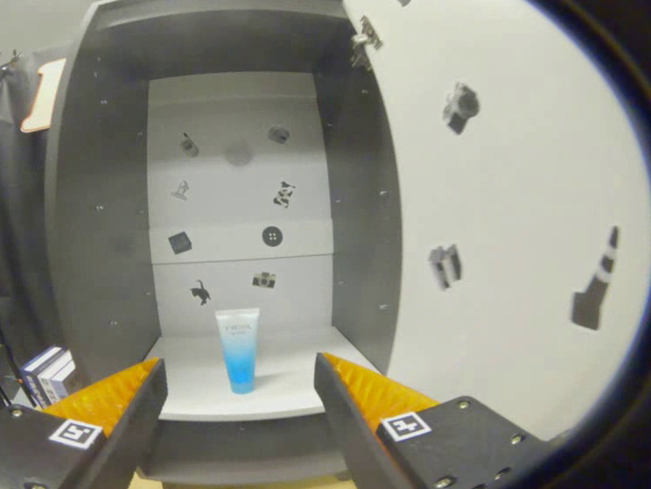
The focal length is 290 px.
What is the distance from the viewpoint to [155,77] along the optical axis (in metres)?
0.457

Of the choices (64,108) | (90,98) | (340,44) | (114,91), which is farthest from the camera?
(340,44)

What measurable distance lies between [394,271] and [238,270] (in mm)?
308

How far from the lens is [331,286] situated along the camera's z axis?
59.2 centimetres

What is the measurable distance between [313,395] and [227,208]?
40.7 centimetres

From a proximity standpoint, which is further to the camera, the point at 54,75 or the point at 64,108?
the point at 54,75

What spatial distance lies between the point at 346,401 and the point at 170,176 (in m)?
0.551

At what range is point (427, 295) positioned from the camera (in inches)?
11.92

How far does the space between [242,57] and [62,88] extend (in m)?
0.397

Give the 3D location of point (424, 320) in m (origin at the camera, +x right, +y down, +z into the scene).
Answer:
(0.116, 0.094, 0.303)

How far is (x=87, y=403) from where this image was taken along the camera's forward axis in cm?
6.6

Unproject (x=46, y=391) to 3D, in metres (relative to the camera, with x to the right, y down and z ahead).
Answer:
(-0.535, 0.365, 0.299)

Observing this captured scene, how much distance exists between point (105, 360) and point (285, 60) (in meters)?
0.698

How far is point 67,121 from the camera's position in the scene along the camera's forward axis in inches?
7.35

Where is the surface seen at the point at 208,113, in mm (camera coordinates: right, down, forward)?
(-227, -325, 516)

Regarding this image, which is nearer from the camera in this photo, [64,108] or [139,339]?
[64,108]

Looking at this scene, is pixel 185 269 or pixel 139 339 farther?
pixel 185 269

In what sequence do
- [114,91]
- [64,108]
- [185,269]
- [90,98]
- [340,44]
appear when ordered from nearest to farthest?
[64,108], [90,98], [114,91], [340,44], [185,269]

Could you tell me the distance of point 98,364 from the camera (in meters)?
0.227

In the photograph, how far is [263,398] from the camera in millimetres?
311

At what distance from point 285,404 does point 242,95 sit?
65.7 cm

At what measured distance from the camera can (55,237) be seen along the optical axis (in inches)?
7.21

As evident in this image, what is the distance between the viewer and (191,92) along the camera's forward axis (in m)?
0.501
